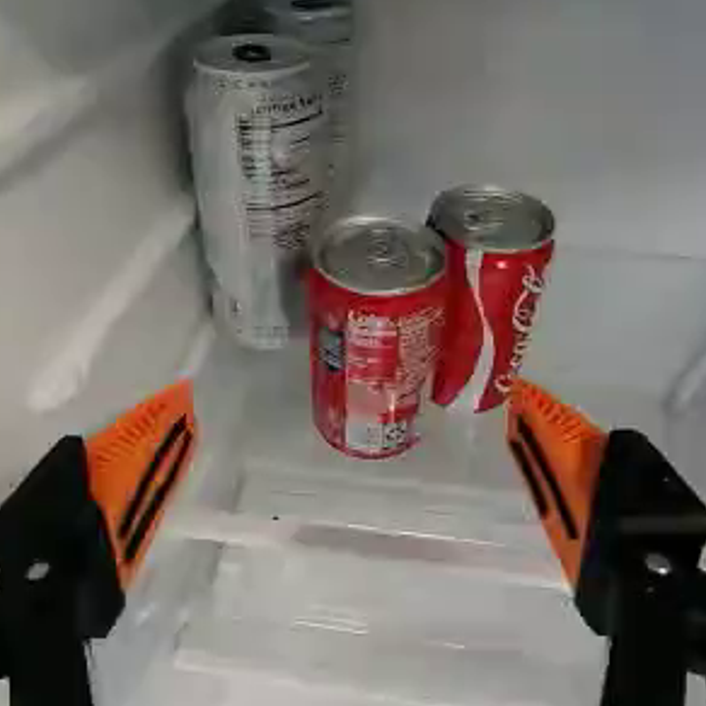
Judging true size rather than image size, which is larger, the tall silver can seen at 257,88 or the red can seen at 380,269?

tall silver can

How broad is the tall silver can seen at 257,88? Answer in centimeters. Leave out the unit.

6.1

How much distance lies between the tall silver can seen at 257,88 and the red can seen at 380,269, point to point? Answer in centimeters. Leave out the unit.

9.4

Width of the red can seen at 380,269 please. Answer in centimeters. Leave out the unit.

5.3

